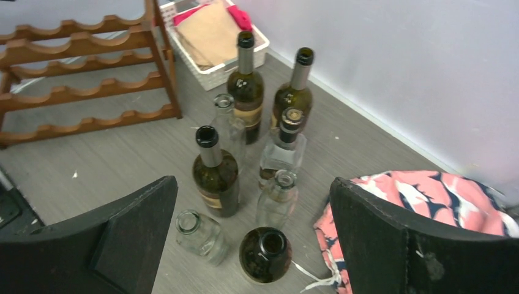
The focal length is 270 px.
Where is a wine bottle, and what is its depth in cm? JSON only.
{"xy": [285, 145], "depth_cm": 40.4}
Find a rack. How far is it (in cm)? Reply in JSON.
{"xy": [22, 52], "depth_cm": 43.2}
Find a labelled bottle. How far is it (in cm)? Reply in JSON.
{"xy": [245, 86], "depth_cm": 48.4}
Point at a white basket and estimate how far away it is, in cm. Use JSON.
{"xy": [211, 76], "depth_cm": 67.9}
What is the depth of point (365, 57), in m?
0.629
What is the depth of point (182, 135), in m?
0.657
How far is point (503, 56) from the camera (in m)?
0.446
